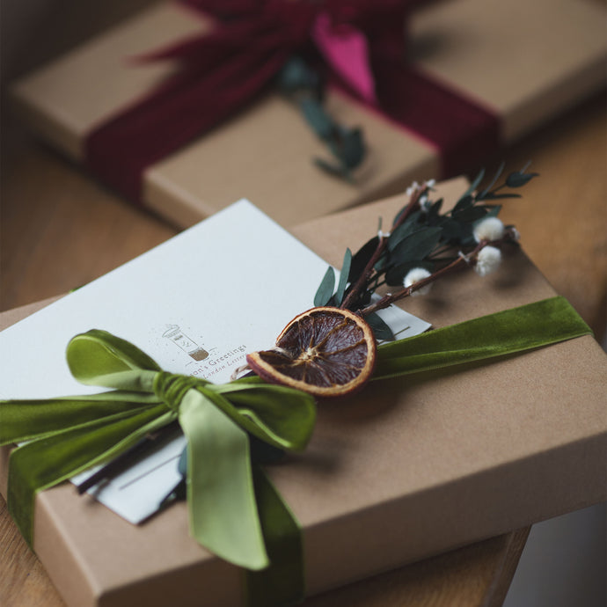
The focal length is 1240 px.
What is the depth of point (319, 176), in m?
0.700
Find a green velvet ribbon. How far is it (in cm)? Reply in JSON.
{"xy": [482, 339], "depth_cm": 56.4}
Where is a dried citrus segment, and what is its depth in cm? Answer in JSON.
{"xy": [320, 354], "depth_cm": 53.1}
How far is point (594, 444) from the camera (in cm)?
52.9
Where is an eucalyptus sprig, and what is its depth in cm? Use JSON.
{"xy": [425, 247], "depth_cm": 58.6}
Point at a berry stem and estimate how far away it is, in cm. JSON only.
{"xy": [435, 275], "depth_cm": 58.8}
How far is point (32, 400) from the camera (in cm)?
52.1
